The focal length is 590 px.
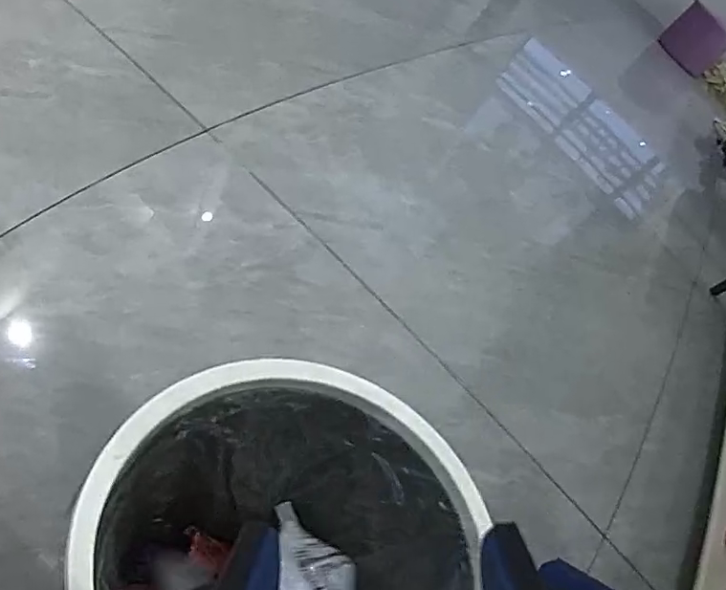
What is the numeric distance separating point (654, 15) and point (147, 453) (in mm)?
3852

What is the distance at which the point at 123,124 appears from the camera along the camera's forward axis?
2.448 feet

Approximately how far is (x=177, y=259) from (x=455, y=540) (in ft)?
1.535

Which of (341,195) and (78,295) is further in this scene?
(341,195)

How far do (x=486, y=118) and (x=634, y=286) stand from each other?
1.535ft

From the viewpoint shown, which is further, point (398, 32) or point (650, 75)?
point (650, 75)

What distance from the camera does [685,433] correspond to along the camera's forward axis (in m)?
0.957

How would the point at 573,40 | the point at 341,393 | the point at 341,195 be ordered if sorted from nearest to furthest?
the point at 341,393 → the point at 341,195 → the point at 573,40

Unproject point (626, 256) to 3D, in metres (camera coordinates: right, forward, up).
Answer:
(0.560, 1.174, 0.096)

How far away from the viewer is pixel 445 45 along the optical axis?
1310 millimetres

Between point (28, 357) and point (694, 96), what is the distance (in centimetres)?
297.9

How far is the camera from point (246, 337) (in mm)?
658

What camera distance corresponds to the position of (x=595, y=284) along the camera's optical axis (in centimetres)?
105.0

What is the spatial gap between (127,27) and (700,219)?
1571 millimetres

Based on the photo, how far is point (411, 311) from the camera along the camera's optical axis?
2.604ft

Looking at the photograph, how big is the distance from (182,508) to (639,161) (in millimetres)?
1550

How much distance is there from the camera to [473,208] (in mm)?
986

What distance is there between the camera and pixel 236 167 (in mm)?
793

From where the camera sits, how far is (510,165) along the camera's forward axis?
1.129m

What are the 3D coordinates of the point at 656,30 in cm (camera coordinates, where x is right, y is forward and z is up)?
(172.1, 297.5, 166.8)

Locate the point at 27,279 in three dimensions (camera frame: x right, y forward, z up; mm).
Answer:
(-366, 569, 29)

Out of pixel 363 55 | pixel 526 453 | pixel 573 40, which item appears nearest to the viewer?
pixel 526 453

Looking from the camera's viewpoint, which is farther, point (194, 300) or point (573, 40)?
point (573, 40)
